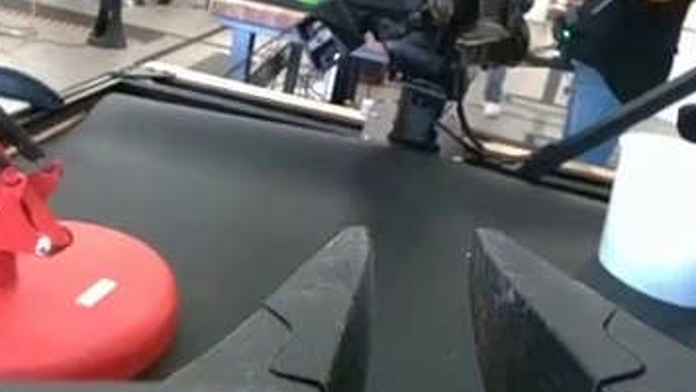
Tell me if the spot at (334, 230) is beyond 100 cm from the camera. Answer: No
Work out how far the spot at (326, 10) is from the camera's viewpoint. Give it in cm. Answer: Approximately 54.6 cm
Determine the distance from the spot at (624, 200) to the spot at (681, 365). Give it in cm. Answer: Approximately 56.4 cm
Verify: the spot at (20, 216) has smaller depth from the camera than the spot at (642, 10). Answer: Yes
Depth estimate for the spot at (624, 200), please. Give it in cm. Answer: Approximately 58.0 cm
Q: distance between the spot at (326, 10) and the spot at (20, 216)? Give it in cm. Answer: Approximately 31.3 cm
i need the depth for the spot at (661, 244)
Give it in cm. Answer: Approximately 55.2 cm
